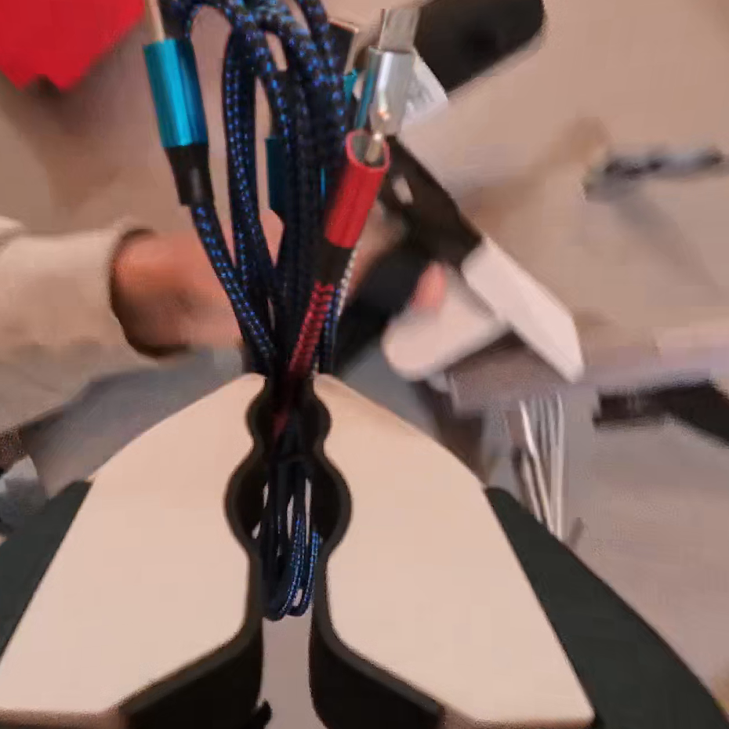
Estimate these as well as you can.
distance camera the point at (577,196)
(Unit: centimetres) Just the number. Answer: 34.8
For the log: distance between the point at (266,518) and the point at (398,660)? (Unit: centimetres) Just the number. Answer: 7.9
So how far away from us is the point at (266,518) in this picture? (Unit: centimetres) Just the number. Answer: 14.2
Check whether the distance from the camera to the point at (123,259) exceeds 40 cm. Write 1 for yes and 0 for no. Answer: 0
